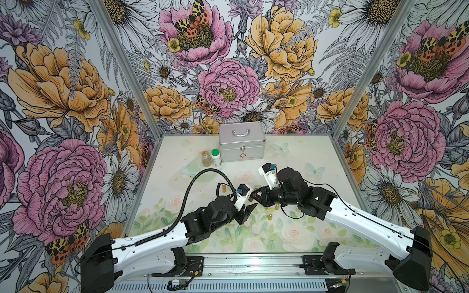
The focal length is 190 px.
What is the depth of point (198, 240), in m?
0.562
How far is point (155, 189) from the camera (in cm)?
98.6
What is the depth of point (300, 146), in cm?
119.9
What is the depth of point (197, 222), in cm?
56.8
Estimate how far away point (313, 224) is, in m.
0.868
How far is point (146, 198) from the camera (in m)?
0.950
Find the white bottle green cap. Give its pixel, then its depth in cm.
(215, 153), 101.7 cm
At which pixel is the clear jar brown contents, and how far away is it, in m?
(206, 160), 1.055 m
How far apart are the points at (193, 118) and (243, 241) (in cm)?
77.2
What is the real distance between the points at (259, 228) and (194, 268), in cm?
31.6
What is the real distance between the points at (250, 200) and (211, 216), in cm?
21.8
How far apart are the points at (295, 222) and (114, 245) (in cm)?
71.6
